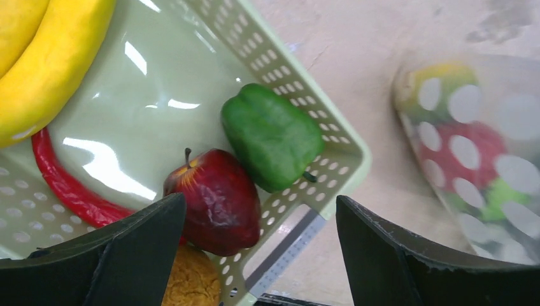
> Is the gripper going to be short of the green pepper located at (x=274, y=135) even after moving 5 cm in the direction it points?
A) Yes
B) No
A)
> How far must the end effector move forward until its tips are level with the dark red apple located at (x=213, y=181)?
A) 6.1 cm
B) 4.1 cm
B)
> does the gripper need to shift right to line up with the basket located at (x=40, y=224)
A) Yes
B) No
B)
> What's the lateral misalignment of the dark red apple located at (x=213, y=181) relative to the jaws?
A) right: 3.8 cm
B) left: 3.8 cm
B)
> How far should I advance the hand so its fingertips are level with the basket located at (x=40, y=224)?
0.7 cm
